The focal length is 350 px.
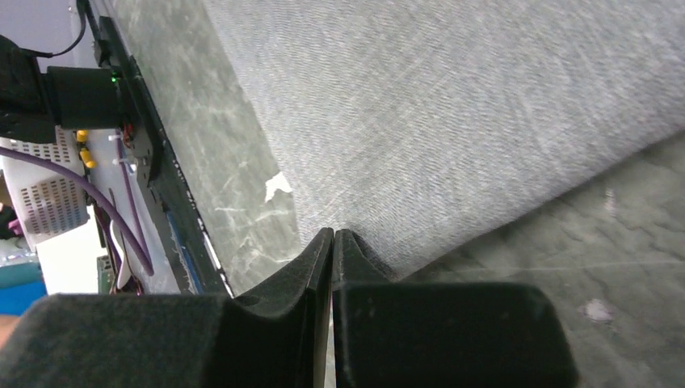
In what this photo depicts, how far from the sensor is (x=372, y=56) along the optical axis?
5.04 inches

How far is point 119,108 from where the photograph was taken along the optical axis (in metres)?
0.358

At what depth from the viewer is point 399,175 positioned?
127 mm

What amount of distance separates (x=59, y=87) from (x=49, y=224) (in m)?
0.527

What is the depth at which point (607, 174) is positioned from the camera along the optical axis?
3.36 inches

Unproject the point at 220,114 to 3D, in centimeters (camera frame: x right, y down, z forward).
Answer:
(-8.7, -5.2, 23.5)

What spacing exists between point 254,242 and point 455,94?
0.169 m

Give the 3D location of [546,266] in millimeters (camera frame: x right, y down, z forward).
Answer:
(57, 21, 100)

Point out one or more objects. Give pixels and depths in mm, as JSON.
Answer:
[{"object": "napkin", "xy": [452, 104], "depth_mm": 108}]

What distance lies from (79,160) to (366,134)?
2.448ft

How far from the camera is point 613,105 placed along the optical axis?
7.8cm

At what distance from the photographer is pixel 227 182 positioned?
0.805 ft

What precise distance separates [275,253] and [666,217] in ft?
0.593

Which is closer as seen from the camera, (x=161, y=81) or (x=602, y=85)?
(x=602, y=85)

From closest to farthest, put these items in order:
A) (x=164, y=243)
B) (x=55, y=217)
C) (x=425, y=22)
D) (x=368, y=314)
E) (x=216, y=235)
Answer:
(x=368, y=314)
(x=425, y=22)
(x=216, y=235)
(x=164, y=243)
(x=55, y=217)

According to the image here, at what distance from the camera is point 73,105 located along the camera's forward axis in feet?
1.098

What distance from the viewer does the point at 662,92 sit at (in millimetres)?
72

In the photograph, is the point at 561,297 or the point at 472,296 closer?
the point at 472,296
